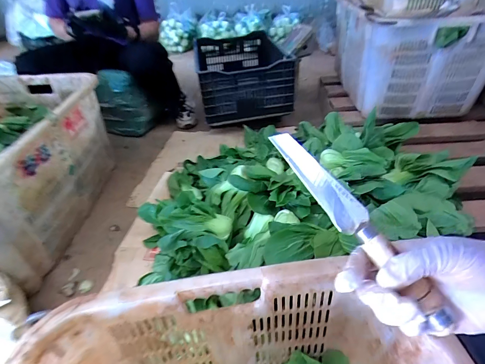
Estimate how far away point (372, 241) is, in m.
0.235
